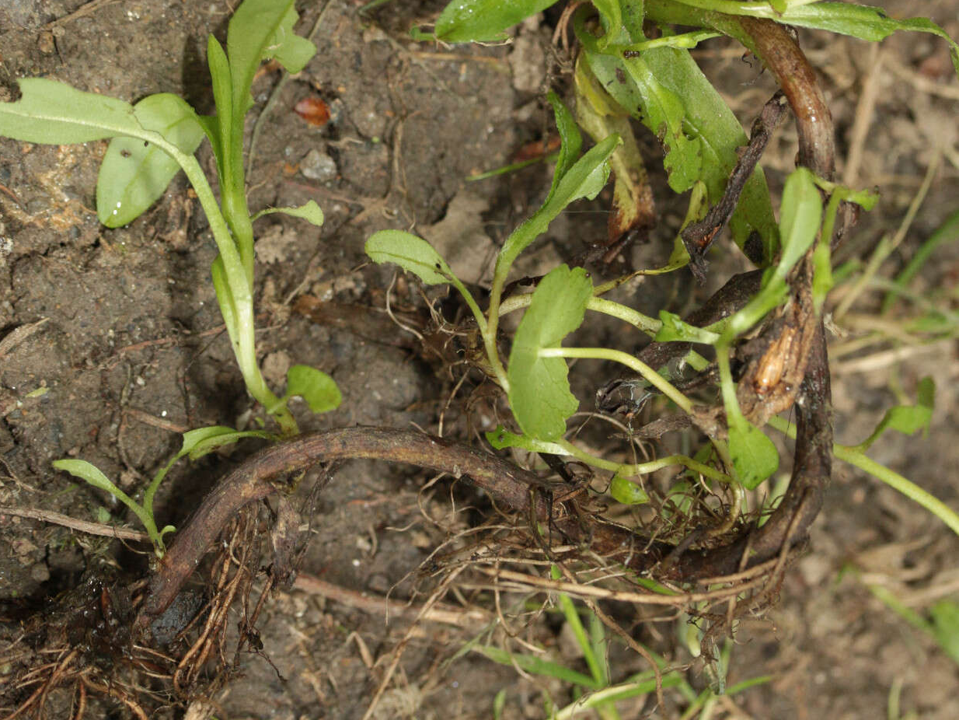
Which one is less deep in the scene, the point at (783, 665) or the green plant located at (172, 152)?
green plant located at (172, 152)
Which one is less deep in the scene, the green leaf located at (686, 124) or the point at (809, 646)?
green leaf located at (686, 124)
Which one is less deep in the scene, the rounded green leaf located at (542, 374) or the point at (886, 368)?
rounded green leaf located at (542, 374)
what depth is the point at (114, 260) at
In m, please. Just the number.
0.188
